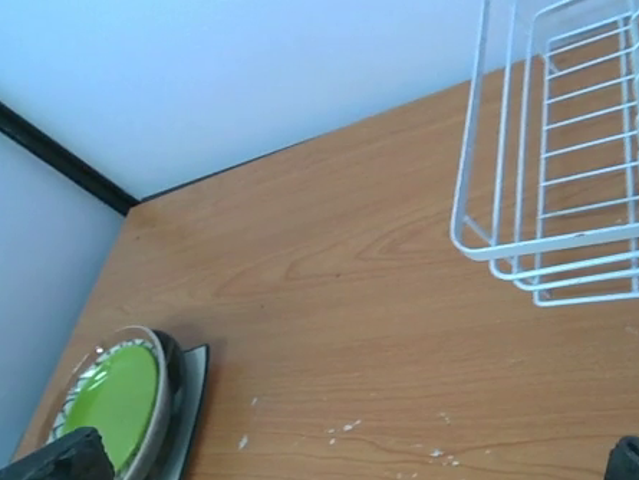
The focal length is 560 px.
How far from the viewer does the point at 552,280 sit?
397mm

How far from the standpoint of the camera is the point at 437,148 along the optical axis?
1.819 ft

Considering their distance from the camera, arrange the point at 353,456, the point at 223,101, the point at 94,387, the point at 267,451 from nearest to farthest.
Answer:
the point at 353,456 → the point at 267,451 → the point at 94,387 → the point at 223,101

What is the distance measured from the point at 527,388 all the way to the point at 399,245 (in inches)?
7.46

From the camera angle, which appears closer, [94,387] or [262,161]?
[94,387]

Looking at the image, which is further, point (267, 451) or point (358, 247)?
point (358, 247)

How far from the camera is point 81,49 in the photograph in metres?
0.713

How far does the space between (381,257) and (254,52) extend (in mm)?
290

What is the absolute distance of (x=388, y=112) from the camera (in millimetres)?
641

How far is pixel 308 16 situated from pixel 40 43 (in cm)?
36.2

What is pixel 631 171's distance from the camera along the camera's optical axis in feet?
1.316

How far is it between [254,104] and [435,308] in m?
0.392

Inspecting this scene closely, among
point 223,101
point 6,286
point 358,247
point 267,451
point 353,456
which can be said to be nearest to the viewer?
point 353,456

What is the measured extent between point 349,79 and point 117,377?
0.417 meters

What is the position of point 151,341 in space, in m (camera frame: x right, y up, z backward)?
(-0.171, -0.103, -0.578)

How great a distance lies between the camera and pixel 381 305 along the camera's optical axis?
1.595 feet

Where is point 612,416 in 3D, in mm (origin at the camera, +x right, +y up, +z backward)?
(175, -105, -320)

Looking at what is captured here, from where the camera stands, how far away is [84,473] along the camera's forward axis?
0.087 metres

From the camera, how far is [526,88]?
49.0 centimetres

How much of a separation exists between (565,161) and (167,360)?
40.2 cm

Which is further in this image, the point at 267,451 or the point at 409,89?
the point at 409,89

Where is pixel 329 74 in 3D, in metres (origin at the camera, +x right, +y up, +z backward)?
(0.012, 0.187, -0.643)

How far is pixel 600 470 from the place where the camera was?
0.308m
